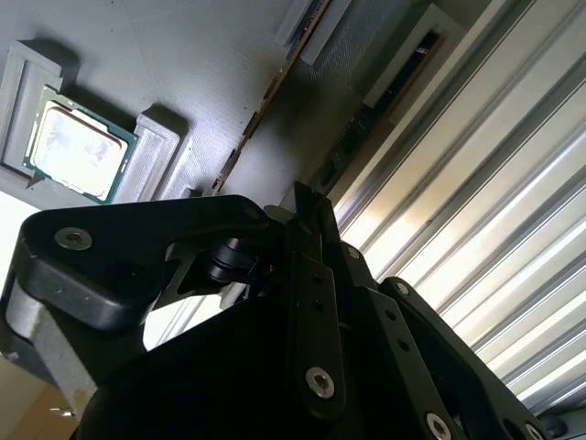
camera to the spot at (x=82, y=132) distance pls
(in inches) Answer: 5.4
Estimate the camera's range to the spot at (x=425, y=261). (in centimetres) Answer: 19.0
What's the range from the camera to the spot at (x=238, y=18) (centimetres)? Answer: 13.1
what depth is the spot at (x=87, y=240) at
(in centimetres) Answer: 7.4
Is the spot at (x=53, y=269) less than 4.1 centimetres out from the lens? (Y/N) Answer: N.
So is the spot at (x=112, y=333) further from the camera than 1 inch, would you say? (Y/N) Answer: Y.
